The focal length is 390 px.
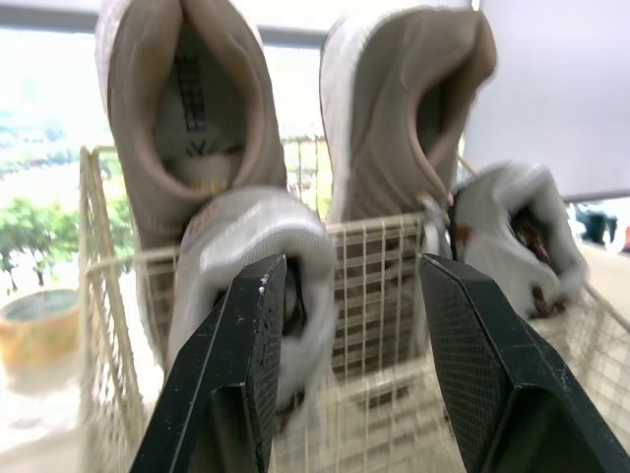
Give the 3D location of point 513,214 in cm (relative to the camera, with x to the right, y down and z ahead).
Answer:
(9.1, -1.2, 18.0)

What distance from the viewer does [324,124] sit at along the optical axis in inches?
8.96

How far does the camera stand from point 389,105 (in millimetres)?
190

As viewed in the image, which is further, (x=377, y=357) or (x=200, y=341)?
(x=377, y=357)

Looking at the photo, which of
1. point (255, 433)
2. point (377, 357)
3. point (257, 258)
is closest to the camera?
point (255, 433)

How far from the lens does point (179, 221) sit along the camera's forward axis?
15.5 cm

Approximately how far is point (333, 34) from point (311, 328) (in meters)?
0.175

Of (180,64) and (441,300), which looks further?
(180,64)

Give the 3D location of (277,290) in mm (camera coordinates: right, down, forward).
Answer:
(-10, 13, 98)

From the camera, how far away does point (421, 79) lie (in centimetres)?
18.6

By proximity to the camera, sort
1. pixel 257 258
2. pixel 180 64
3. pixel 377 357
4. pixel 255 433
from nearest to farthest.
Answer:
pixel 255 433, pixel 257 258, pixel 180 64, pixel 377 357

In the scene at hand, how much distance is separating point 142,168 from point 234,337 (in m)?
0.102

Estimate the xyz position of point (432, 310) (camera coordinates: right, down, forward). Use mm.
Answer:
(29, 18, 100)

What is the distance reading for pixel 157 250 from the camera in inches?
6.23

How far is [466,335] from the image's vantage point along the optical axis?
0.073 meters

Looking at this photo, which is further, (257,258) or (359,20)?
(359,20)

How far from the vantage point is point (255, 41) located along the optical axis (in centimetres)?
16.1

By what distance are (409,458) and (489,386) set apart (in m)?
0.221

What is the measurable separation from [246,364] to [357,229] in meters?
0.153

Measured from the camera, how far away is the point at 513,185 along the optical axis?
0.588 feet

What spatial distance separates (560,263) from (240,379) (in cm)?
17.6

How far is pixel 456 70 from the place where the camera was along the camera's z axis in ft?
0.629
